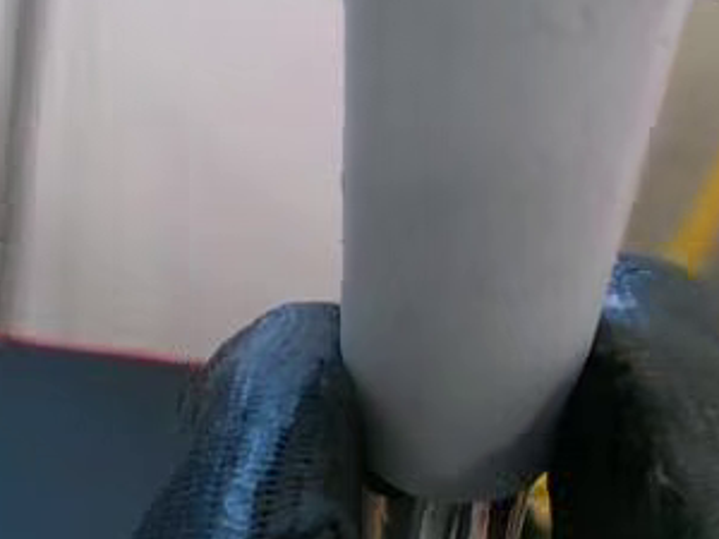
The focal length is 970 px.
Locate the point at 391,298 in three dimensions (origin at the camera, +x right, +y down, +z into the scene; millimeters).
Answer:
(3, 2, 75)

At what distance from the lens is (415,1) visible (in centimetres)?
6.2

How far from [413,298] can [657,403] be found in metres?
0.020

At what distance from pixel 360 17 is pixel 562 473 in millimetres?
45

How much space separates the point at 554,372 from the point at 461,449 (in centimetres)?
1.0

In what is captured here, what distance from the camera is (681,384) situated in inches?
2.97

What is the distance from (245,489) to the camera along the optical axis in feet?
0.228

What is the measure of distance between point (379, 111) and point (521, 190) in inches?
0.44

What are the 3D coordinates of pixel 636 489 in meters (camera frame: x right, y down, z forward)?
(0.020, 0.016, 0.071)

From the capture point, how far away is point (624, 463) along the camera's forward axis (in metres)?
0.074

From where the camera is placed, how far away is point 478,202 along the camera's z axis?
0.067 metres

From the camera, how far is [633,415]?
0.074m

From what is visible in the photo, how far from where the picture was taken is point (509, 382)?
7.7 cm

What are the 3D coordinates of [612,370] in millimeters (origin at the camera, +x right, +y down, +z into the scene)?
(20, 8, 79)

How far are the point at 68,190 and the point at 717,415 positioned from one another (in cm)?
85.1

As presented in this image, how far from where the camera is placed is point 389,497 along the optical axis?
3.47 inches

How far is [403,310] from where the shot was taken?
2.94 inches
